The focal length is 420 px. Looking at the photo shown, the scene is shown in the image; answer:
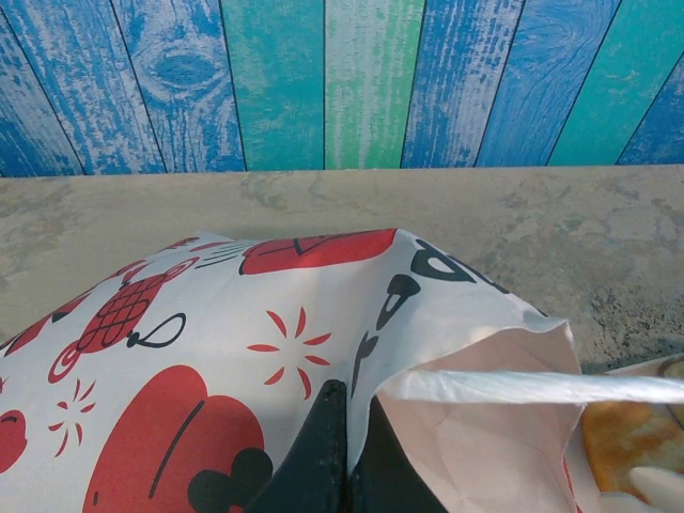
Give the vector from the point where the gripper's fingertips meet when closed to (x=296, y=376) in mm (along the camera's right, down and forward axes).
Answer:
(-14, 1, 25)

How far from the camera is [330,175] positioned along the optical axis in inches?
19.23

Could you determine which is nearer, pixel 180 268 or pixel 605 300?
pixel 180 268

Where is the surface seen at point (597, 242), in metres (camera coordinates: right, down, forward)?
(0.265, -0.016, 0.432)

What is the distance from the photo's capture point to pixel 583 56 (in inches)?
17.06

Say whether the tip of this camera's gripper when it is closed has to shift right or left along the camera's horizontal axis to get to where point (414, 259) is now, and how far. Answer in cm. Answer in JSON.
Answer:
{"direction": "right", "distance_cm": 1.9}

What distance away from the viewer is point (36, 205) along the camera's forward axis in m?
0.44

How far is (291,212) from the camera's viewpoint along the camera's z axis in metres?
0.45

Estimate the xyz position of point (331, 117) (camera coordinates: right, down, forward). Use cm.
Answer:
(-1.4, -15.6, 46.6)

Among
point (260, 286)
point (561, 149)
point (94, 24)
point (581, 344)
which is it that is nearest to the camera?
point (260, 286)

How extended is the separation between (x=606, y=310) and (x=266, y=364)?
1.192 ft

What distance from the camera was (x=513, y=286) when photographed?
39.0 cm

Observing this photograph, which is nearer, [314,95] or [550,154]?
[314,95]

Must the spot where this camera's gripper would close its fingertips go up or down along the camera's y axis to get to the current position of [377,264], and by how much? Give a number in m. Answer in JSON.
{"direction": "up", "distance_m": 0.031}

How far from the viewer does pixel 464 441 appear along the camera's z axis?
0.401ft

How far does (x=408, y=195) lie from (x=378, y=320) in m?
0.38

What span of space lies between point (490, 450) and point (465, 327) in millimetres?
57

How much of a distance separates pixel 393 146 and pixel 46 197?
392mm

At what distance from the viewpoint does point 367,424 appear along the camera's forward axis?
0.231 ft

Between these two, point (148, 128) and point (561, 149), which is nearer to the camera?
point (148, 128)

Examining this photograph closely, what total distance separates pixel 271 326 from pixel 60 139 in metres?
0.47

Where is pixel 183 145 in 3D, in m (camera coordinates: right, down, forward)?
(-0.185, -0.128, 0.478)

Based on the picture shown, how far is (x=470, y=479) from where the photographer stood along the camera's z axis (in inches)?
4.84

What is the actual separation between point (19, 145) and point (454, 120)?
0.49 metres

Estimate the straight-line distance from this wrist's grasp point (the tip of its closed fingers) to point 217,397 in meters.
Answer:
0.04

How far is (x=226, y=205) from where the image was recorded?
44.9cm

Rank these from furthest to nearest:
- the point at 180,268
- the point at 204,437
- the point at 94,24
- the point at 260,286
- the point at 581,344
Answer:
1. the point at 94,24
2. the point at 581,344
3. the point at 180,268
4. the point at 260,286
5. the point at 204,437
